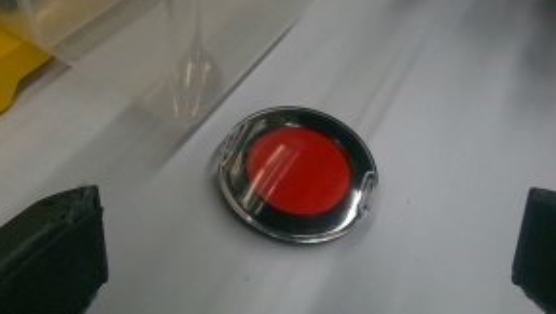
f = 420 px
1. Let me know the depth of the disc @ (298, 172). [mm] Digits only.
165
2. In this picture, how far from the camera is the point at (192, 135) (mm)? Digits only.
178
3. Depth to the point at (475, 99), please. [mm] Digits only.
217
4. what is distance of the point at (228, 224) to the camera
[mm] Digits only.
156
